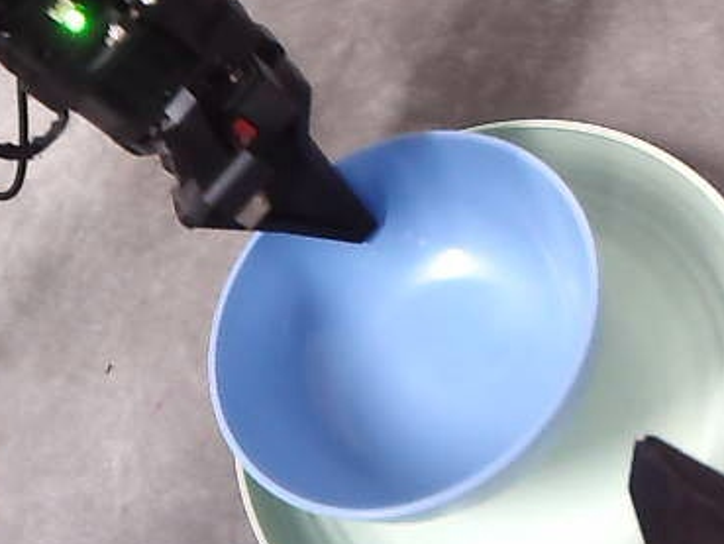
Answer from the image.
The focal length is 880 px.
How should I move, left or right, to get my gripper in line with the bowl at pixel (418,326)?
right

For this image, determine the depth of the bowl. Use cm.
33.8cm

